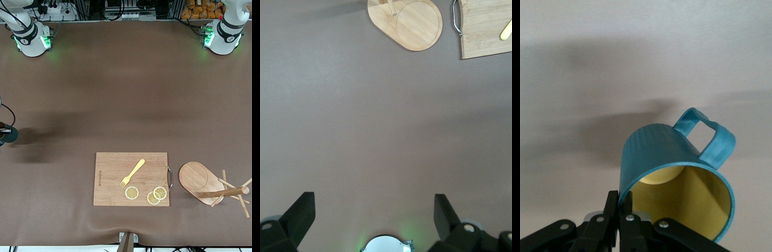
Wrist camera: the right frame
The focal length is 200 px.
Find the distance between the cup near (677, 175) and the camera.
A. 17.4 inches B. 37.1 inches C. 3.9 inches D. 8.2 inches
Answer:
D
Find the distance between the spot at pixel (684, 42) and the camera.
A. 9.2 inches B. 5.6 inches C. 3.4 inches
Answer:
A
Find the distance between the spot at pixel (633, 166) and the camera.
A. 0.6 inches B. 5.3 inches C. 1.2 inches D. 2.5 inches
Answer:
B
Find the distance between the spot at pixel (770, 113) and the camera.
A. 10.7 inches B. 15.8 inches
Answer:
A
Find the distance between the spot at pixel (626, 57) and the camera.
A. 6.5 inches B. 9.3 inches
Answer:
B
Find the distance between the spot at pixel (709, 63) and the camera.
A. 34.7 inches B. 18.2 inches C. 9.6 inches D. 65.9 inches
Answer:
C
